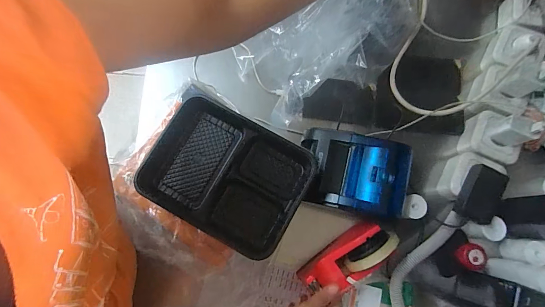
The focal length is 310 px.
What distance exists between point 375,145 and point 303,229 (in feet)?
0.742

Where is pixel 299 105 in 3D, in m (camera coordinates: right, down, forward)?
(0.049, -0.085, 0.554)

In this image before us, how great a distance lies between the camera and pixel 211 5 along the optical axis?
0.906 feet

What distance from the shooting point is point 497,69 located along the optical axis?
57.0 cm

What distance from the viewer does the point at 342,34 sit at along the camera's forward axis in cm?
54.5

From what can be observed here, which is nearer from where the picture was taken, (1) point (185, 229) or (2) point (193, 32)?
(2) point (193, 32)

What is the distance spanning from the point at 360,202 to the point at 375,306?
7.36 inches

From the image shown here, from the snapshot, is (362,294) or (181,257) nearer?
(181,257)

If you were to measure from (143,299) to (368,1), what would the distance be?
0.664 m

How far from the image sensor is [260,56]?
0.577 metres

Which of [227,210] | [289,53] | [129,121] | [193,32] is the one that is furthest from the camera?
[289,53]

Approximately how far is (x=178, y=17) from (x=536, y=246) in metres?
0.604

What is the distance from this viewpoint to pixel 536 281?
1.437 ft

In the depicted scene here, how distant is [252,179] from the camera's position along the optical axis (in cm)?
45.4

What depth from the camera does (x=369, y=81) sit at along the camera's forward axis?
23.59 inches

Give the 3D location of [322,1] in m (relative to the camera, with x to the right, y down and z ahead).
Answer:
(0.093, -0.285, 0.582)

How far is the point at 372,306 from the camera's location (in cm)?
51.1

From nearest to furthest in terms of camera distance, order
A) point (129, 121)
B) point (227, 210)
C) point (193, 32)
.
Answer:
point (193, 32) < point (227, 210) < point (129, 121)

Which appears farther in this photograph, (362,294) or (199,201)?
(362,294)

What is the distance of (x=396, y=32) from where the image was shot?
22.53 inches

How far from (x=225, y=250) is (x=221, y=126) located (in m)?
0.187

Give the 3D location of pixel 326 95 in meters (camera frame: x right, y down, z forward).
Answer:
(0.106, -0.113, 0.611)

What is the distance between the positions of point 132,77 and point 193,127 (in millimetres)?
118
